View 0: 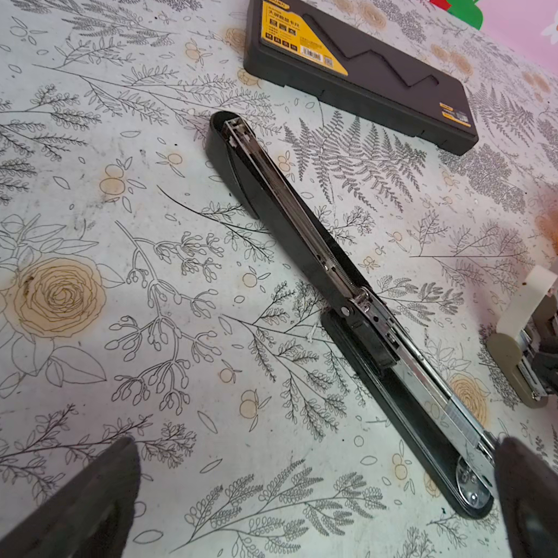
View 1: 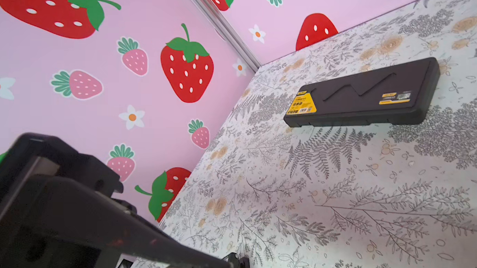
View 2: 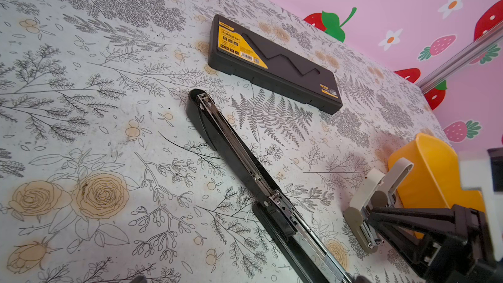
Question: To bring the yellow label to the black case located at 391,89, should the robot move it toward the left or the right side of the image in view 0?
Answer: right

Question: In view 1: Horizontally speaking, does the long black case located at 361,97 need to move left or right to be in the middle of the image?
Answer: left

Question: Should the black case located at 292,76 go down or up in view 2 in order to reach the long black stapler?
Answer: down

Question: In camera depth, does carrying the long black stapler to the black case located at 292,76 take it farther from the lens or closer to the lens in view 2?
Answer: farther

